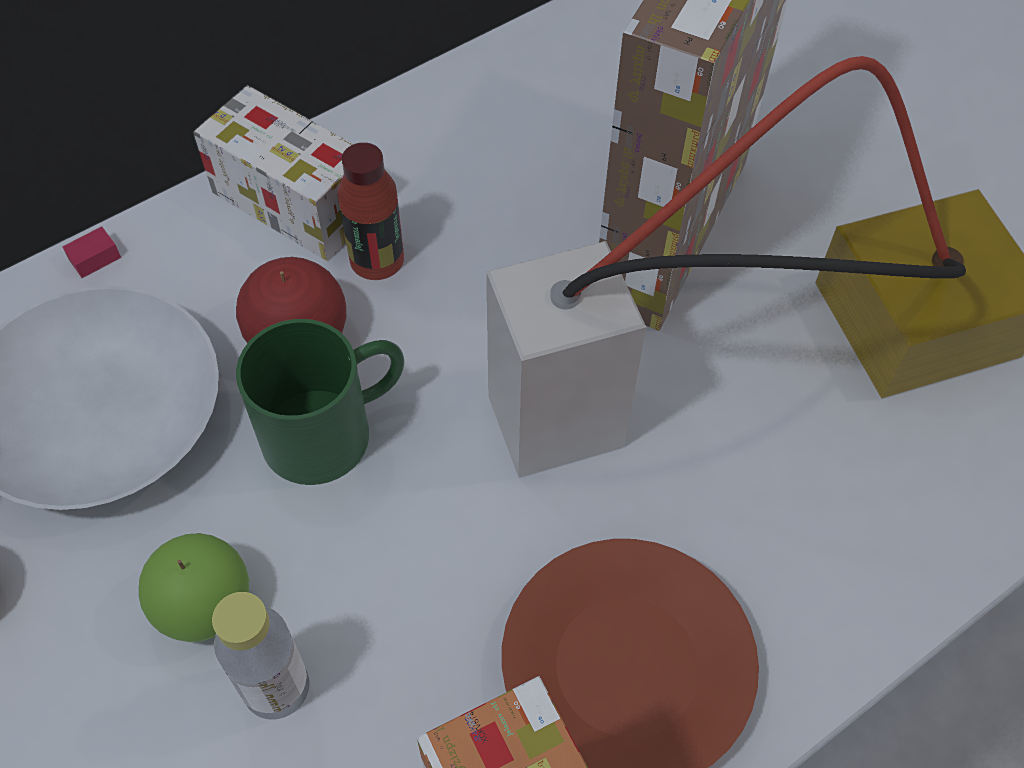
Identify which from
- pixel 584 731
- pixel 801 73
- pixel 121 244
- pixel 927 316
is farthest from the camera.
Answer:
pixel 801 73

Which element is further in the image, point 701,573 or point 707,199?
point 707,199

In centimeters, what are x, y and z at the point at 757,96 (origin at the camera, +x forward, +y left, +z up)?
(91.1, -19.0, 22.3)

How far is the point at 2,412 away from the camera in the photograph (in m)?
0.858

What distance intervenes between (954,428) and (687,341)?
0.207m

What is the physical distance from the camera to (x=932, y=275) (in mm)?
699

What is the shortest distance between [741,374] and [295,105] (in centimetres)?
82.6

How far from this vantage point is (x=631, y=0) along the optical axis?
111.6cm

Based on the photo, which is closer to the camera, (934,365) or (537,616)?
(537,616)

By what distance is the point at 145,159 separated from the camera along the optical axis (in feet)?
4.620

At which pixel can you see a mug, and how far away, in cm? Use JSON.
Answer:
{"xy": [305, 384], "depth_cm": 87.1}

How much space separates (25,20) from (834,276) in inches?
32.92

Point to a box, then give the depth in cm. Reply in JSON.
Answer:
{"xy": [276, 168], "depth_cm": 90.4}

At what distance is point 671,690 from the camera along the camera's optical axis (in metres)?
0.764

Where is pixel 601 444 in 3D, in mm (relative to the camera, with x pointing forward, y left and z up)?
(846, -64, -44)

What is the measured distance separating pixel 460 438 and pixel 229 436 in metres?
0.170

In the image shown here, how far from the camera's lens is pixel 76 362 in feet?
2.926

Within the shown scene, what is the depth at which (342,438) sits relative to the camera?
80.9cm

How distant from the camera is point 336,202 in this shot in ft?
2.998
